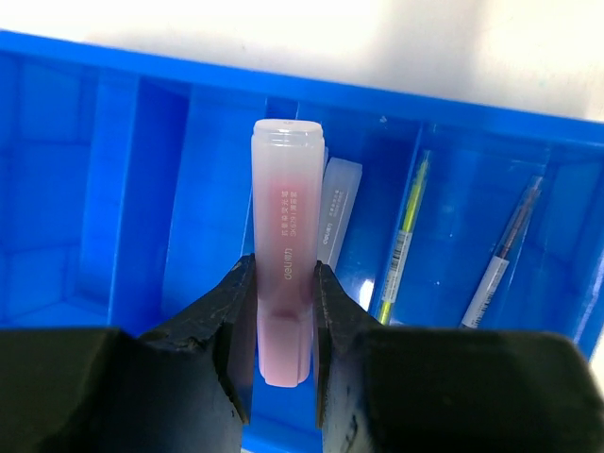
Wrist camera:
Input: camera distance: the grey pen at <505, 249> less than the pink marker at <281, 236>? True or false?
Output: false
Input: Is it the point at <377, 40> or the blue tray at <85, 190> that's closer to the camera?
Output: the point at <377, 40>
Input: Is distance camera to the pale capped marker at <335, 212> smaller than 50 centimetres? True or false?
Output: true
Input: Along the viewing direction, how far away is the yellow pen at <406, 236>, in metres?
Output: 0.24 metres
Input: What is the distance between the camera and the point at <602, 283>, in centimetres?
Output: 15 centimetres
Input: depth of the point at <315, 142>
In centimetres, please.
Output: 12 centimetres
